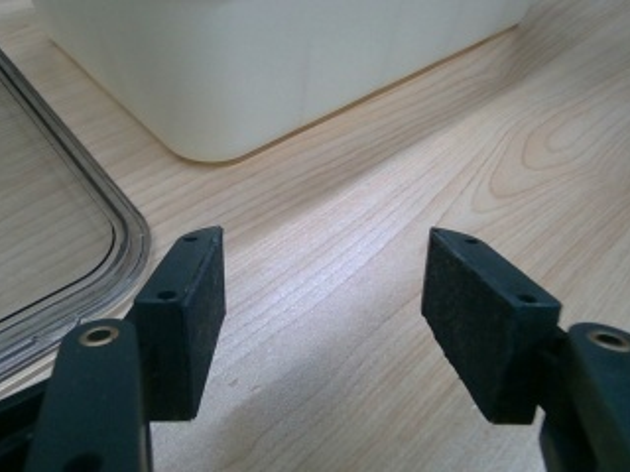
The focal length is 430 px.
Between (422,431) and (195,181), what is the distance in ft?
0.412

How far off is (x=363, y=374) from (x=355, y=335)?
0.043 ft

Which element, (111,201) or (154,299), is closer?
(154,299)

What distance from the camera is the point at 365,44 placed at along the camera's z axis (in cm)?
19.6

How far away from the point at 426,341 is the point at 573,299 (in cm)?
5.9

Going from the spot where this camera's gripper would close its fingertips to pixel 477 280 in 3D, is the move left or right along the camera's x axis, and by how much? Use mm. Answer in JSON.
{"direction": "right", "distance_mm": 28}

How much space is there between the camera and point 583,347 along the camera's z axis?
66mm

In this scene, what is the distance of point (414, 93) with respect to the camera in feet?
0.789

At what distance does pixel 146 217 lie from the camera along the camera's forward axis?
163 mm

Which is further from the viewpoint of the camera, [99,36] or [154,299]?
[99,36]

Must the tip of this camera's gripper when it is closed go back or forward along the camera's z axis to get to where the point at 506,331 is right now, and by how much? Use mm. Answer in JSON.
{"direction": "back", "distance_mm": 42}

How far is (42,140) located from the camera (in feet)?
0.608

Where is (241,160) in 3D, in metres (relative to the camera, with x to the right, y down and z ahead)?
(-0.033, -0.034, 0.190)

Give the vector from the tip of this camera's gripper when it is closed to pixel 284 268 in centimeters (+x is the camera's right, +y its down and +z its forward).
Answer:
(-1.2, 0.4, 3.9)

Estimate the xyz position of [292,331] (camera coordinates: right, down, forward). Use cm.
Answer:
(-0.8, 3.1, 13.7)

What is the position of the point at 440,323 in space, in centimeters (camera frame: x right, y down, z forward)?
(2.7, 1.9, 9.6)

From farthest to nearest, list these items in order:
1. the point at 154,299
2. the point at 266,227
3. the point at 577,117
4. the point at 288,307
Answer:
the point at 577,117
the point at 266,227
the point at 288,307
the point at 154,299

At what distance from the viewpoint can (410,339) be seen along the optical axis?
13.9 centimetres

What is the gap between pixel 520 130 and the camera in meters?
0.225

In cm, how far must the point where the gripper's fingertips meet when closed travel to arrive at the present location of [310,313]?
3.3

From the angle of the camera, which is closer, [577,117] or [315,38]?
[315,38]

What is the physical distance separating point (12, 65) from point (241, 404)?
230mm

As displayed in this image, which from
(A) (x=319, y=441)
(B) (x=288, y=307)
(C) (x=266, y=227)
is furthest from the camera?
(C) (x=266, y=227)

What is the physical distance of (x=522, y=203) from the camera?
0.615 ft

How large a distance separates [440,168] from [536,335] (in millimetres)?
137

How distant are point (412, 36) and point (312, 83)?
0.229ft

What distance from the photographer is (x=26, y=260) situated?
142 mm
